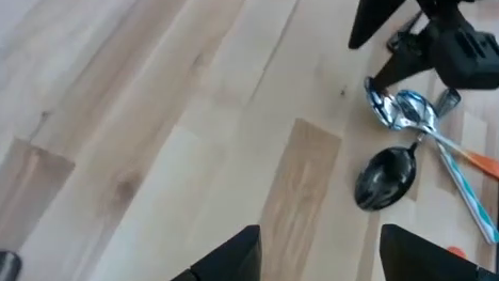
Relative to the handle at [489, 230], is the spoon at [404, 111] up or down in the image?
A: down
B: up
B
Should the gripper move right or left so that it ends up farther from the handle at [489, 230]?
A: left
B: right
A
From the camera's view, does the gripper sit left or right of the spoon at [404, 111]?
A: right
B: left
B
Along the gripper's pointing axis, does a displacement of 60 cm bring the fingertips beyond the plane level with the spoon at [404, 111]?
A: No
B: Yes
B
